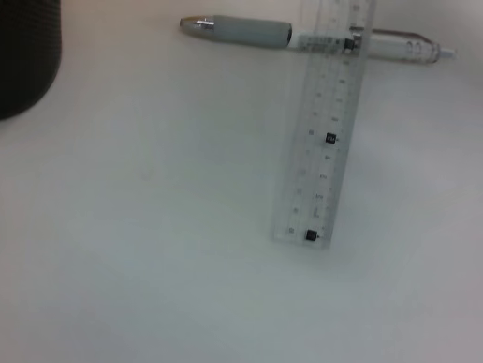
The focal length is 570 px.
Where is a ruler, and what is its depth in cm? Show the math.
Position in the image: (308, 201)
Edges: (298, 116), (353, 125)
Span in pixels = √((353 - 298)² + (125 - 116)²) = 56 px
Physical span ≈ 2.9 cm
Distance from the camera = focal length · physical span / span in pixels = 570 · 2.9 / 56 = 29.5 cm
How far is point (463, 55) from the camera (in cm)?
31.5
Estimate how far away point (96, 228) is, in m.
0.262
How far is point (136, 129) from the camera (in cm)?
27.4
